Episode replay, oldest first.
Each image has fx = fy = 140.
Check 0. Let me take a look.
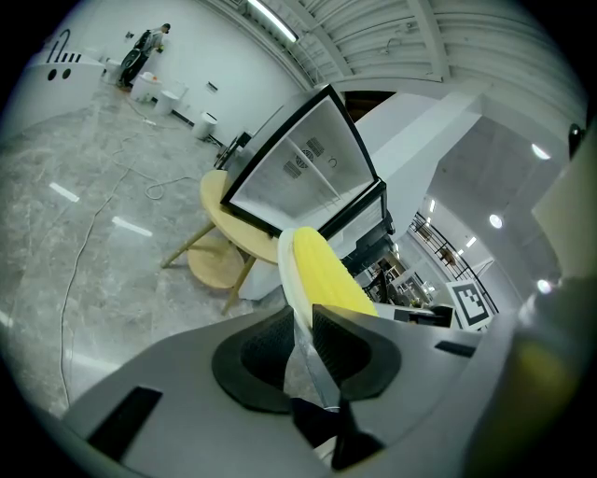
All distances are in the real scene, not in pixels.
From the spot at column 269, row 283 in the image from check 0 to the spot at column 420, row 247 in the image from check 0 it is 6491 millimetres.
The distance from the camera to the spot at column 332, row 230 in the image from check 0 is 613 millimetres.
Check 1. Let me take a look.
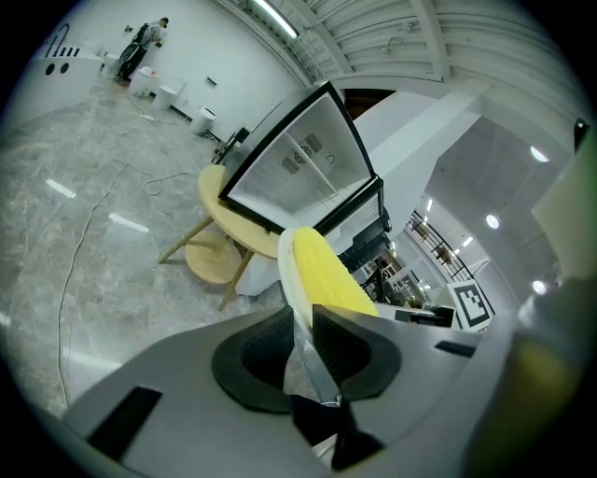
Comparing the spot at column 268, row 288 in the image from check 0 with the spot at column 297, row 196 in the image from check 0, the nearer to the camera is the spot at column 297, row 196 in the image from check 0.
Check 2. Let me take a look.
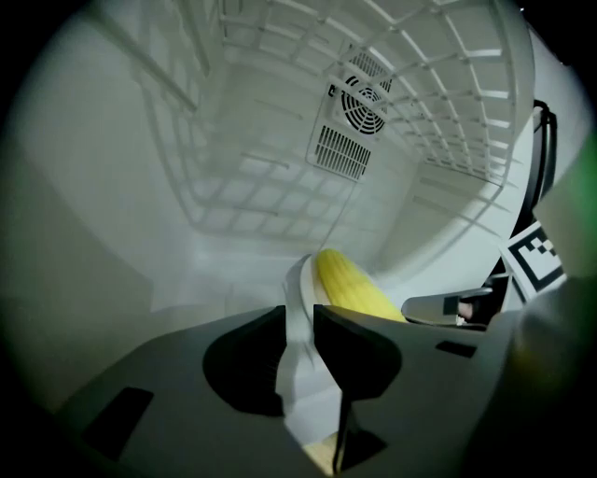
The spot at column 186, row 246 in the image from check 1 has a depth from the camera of 644 millimetres.
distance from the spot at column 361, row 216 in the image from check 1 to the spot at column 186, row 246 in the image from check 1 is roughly 971 millimetres
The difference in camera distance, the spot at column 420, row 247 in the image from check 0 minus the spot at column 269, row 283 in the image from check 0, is 3845 millimetres.
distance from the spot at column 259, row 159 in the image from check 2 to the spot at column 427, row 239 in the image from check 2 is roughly 286 millimetres
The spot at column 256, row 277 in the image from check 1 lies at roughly 958 millimetres from the camera.
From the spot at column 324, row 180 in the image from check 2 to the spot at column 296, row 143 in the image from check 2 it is 63 millimetres.
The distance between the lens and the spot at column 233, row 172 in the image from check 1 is 377 millimetres.
